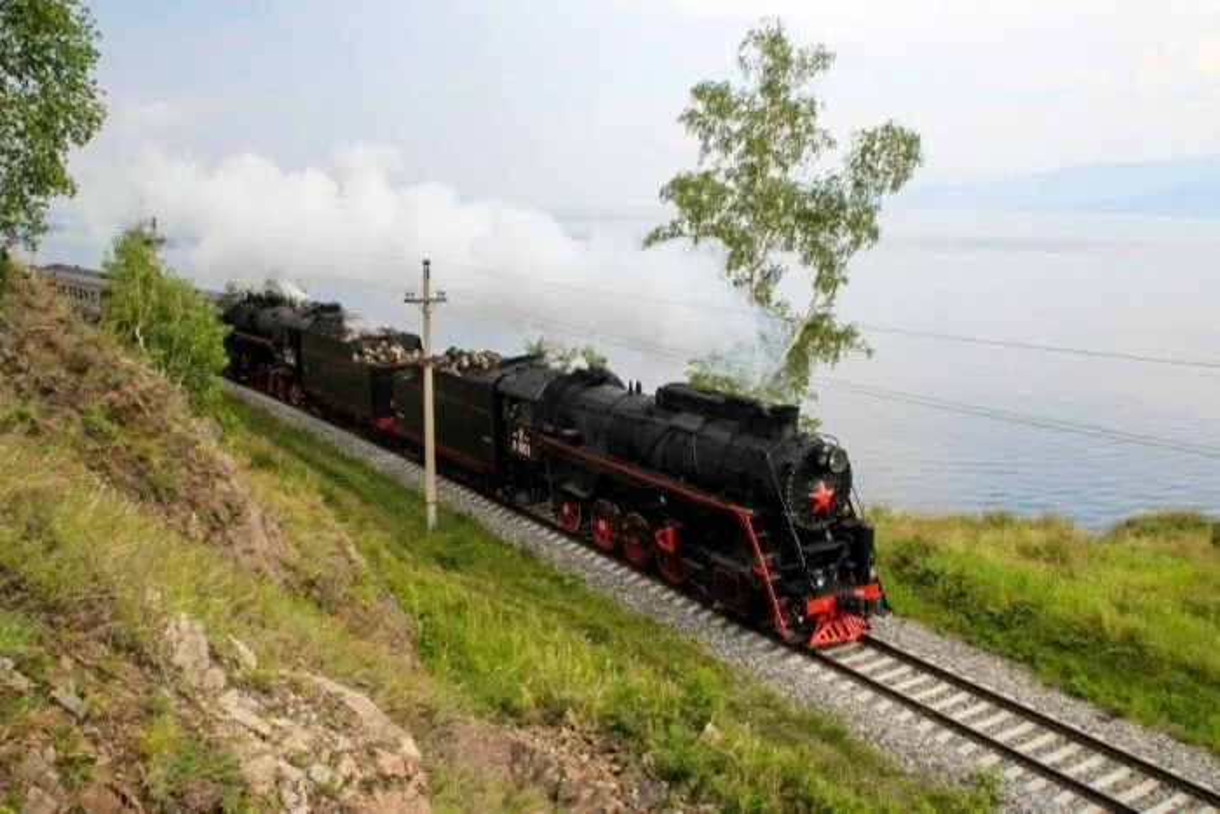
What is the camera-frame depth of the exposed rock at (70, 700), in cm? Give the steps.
Edges: (57, 686), (83, 717)
True size across the view: about 23.4 cm
Size in the image = sqrt((83 - 57)^2 + (717 - 686)^2) = 40 px
Focal length: about 950 px
Distance from the camera = focal length * true size / size in the image = 950 * 23.4 / 40 = 555.8 cm
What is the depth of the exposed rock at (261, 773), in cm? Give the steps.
Edges: (260, 750), (260, 795)
True size across the view: about 27.9 cm
Size in the image = 795 - 750 = 45 px
Distance from the camera = focal length * true size / size in the image = 950 * 27.9 / 45 = 589.0 cm
